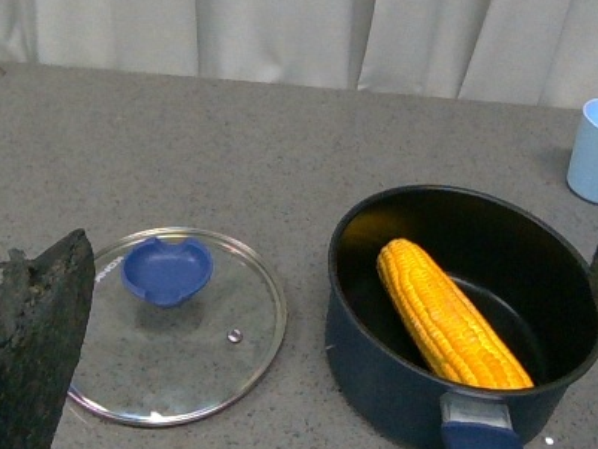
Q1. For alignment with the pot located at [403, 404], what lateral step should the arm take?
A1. right by 0.058 metres

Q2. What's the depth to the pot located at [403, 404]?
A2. ~0.333 metres

